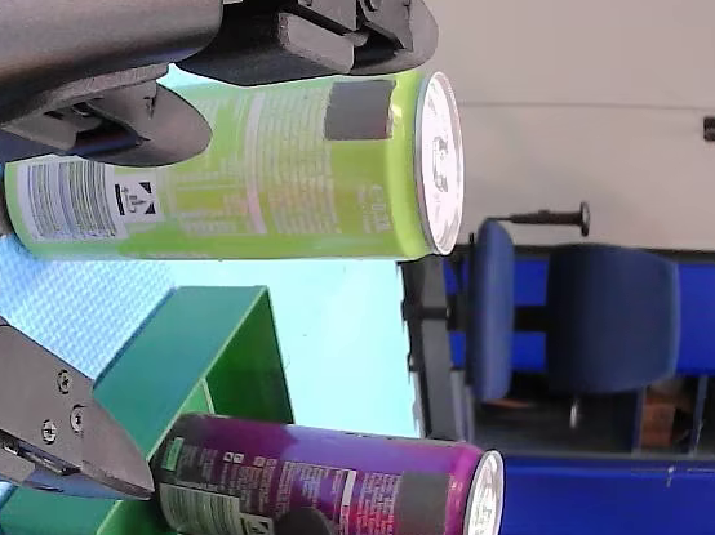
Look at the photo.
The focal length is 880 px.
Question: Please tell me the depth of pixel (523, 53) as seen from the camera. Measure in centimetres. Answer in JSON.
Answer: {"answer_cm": 244.3}

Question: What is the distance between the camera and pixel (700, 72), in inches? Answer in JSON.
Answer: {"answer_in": 91.2}

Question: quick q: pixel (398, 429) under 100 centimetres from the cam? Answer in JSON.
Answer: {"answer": true}

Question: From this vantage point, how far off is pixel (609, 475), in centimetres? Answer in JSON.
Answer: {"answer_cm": 296.9}

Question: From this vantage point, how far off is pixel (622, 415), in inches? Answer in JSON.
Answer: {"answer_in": 126.6}

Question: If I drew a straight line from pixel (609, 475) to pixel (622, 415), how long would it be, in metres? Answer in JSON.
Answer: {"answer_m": 0.324}

